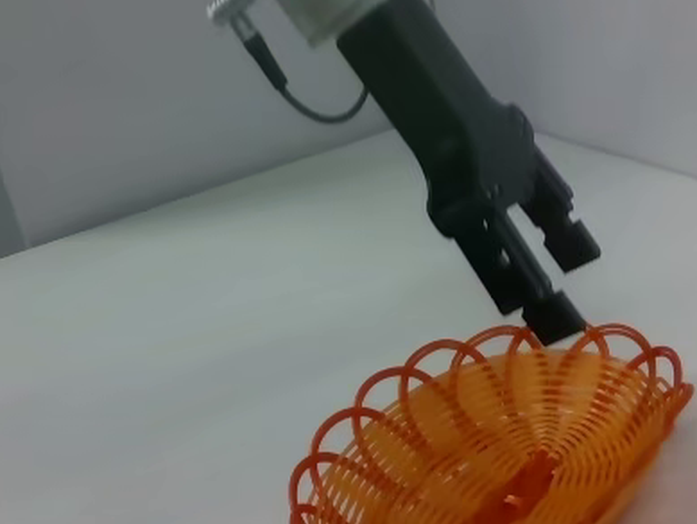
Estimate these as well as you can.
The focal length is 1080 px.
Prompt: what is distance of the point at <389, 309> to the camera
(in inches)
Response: About 25.4 in.

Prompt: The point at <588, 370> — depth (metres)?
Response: About 0.459 m.

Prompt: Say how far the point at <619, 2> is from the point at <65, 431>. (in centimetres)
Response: About 45.8 cm.

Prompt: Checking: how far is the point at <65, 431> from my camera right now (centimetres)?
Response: About 58.3 cm.

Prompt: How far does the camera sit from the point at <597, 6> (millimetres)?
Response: About 769 mm.

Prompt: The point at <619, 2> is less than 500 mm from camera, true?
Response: No.

